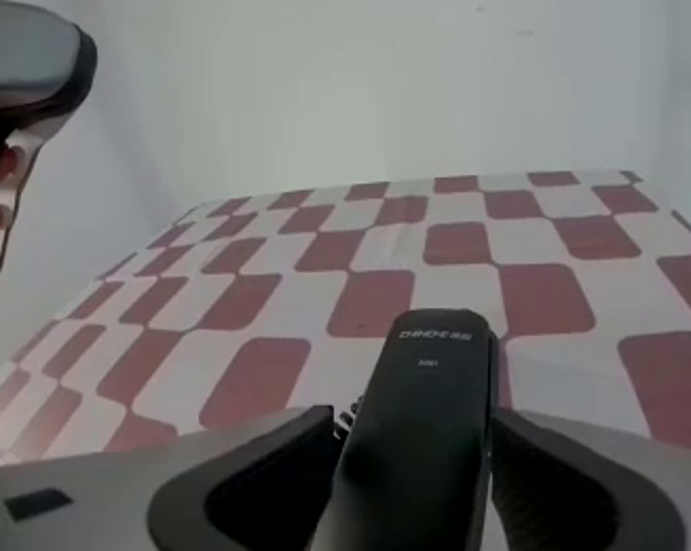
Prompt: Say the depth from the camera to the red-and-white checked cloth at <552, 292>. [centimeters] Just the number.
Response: 21.5

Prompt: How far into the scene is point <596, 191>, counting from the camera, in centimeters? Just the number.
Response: 31.9

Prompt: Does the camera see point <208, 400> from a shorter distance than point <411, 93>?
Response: yep

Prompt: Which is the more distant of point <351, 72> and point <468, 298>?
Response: point <351, 72>

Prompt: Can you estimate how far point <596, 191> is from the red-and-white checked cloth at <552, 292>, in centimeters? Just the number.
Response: 22.5

